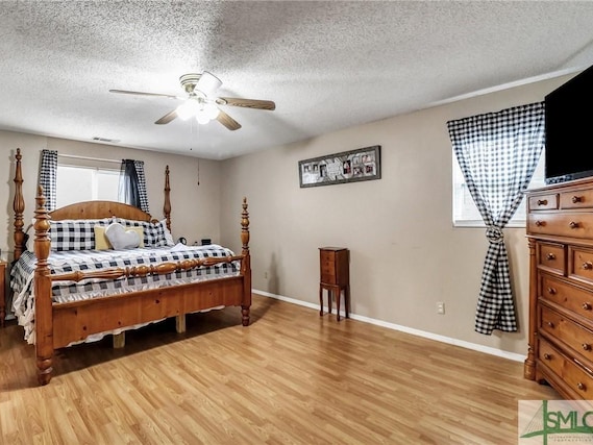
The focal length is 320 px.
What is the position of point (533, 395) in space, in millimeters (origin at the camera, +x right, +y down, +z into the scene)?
(1599, 1171, 2167)

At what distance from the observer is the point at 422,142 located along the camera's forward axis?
129 inches

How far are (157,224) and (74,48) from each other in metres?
3.07

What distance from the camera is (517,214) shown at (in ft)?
9.12

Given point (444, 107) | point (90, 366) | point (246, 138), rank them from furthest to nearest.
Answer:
point (246, 138), point (444, 107), point (90, 366)

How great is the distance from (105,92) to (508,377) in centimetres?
401

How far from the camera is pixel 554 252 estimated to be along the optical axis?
2.04 metres

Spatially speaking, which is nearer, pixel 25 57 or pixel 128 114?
pixel 25 57

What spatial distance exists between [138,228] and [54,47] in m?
2.78

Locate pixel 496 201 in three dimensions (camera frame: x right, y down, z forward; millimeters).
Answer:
(1751, -181, 2800)

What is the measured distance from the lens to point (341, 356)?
2.81 meters

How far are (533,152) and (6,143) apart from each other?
5.68 metres

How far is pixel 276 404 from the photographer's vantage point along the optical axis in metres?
2.09

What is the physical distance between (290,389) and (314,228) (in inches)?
95.1

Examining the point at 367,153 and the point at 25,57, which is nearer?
the point at 25,57

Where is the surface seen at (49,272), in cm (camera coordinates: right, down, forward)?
(-191, 39, 242)

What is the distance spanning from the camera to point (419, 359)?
276 centimetres

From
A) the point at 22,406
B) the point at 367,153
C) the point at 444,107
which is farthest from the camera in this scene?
the point at 367,153

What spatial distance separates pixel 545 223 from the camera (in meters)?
2.08

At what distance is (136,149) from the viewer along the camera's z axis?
4955 millimetres

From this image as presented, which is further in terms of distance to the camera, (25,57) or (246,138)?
(246,138)

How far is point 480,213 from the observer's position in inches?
113

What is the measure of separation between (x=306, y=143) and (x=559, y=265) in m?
3.19
